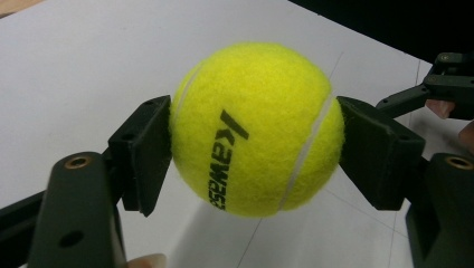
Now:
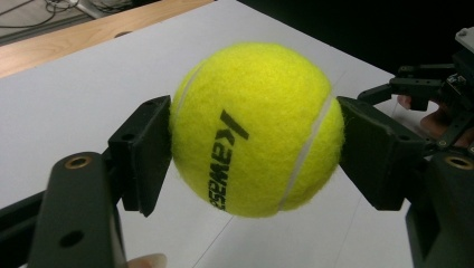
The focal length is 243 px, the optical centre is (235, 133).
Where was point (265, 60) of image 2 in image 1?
moved
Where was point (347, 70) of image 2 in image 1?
[343, 52]
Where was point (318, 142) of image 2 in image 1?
moved
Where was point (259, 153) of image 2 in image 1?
moved
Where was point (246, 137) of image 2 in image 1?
moved
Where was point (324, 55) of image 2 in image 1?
[311, 29]
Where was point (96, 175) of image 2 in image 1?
on the gripper
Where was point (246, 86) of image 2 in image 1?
moved
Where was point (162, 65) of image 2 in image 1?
[60, 74]
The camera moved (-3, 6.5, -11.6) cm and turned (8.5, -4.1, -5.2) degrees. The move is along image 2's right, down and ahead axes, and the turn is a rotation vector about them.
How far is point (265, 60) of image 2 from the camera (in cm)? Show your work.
Same point in image 1: it moved, so can't triangulate
Depth by eye ≈ 8.2 cm
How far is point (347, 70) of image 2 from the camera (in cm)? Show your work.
Same point in image 1: (343, 52)
Lens distortion: small
Without the rotation = (343, 52) rotated by (-8.5, 4.1, 5.2) degrees = (366, 99)
Disparity in y = 99 - 70 = 29 px
Pixels from centre = 99 - 133 = -34 px
Depth = (focal length · move down - pixels from centre · move ahead) / disparity = (243 · 6.5 - (-34) · (-11.6)) / 29 = (1579.5 - 394.4) / 29 = 1185.1 / 29 = 40.9 cm
